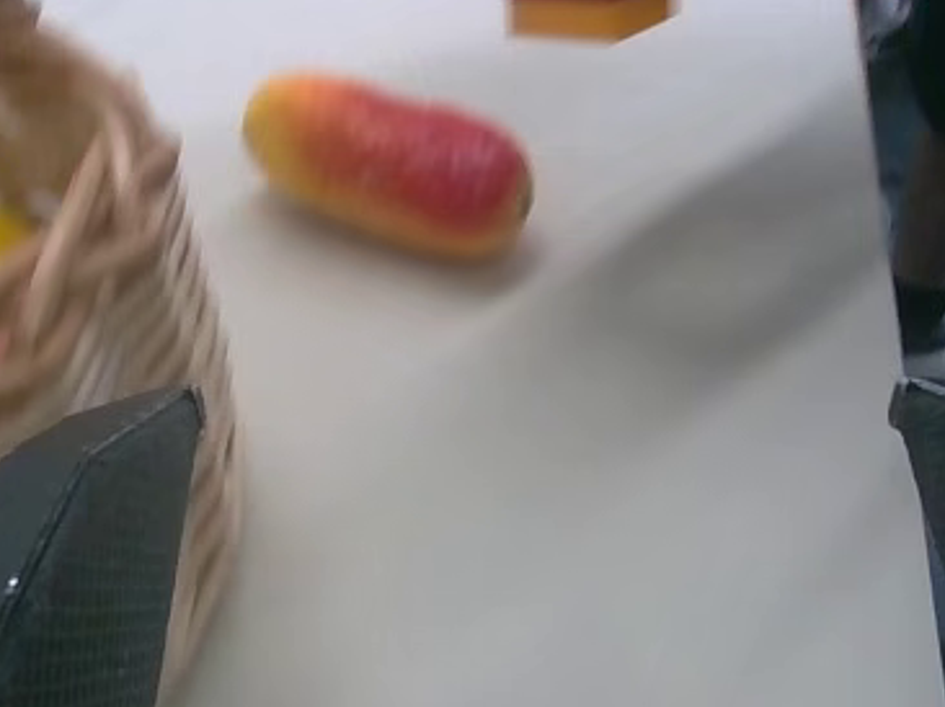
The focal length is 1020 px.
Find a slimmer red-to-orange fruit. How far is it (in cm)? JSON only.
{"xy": [388, 166], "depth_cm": 32.2}
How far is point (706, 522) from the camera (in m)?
0.232
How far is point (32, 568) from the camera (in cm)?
6.5
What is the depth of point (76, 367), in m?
0.135
